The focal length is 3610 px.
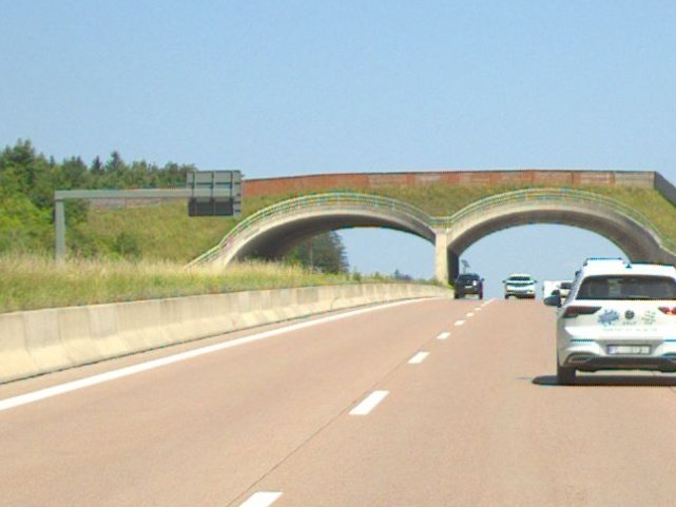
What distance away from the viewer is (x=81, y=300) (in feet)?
165

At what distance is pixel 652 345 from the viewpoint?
135ft

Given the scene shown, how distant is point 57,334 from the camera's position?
46505mm

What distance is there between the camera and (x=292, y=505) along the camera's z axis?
21568 millimetres

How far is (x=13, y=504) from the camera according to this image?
70.9ft
